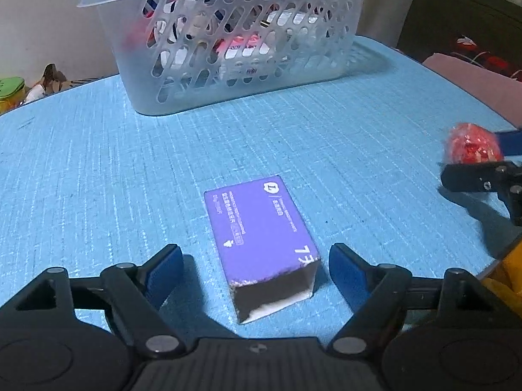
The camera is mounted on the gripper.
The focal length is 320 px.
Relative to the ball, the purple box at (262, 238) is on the left in the image.
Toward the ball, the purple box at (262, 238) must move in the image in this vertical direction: up.
